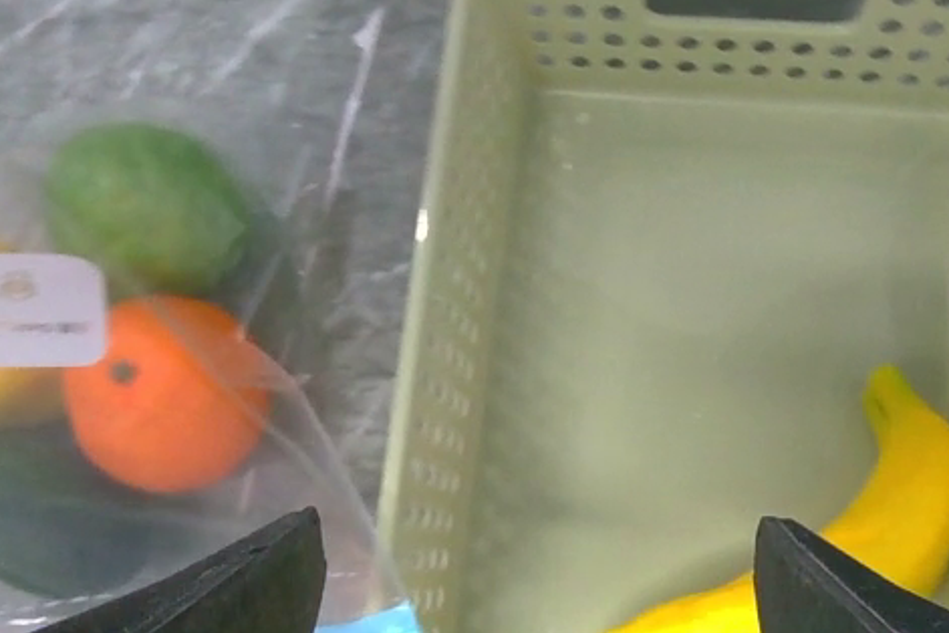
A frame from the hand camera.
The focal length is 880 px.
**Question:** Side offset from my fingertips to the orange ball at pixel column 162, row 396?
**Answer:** Left: 0.142 metres

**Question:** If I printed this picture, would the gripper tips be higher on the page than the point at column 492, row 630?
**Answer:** Yes

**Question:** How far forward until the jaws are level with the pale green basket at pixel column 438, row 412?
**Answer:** 0.123 metres

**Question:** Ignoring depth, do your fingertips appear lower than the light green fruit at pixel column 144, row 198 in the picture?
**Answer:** Yes

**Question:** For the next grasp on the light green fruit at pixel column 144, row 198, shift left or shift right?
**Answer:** Left

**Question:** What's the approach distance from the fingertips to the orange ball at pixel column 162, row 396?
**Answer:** 0.127 metres

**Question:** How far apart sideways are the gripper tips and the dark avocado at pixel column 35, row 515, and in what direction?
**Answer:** Left: 0.204 metres

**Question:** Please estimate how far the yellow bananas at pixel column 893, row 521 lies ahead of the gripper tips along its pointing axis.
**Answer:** 0.076 metres

